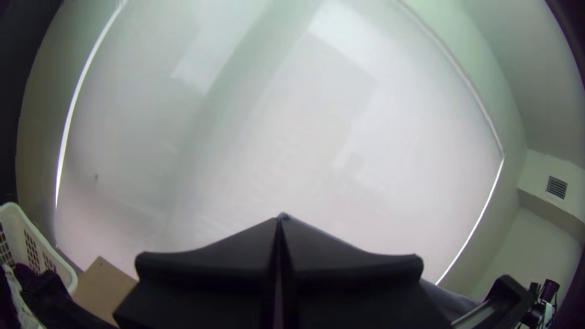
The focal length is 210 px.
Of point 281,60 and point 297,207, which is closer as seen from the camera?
point 281,60

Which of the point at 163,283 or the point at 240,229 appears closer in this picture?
the point at 163,283

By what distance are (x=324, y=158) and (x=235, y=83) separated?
30.7 centimetres

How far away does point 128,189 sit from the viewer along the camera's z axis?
1.698 ft

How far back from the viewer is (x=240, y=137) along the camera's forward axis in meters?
0.528

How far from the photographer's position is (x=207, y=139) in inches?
20.42

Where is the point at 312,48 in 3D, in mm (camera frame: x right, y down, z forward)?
(93, -326, 500)

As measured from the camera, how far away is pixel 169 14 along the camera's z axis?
430 mm

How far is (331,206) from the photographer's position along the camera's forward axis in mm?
595

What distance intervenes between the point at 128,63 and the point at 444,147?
1.105 meters

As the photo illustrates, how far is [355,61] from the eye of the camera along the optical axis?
519mm

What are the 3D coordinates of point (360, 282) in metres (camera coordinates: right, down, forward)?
(0.018, 0.025, 0.038)

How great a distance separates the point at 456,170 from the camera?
0.638 m

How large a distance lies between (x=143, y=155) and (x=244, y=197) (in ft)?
1.036

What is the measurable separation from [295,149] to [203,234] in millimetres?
361

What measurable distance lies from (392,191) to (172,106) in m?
0.703

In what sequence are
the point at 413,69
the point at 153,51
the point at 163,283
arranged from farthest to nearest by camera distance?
1. the point at 413,69
2. the point at 153,51
3. the point at 163,283

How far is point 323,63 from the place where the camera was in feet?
1.678

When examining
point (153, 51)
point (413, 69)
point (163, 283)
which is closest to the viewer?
point (163, 283)

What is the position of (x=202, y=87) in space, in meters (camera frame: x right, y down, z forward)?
(-0.194, -0.209, 0.490)

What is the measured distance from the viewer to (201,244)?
574 millimetres

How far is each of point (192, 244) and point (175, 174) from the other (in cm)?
21.8

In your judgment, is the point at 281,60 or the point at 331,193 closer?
the point at 281,60
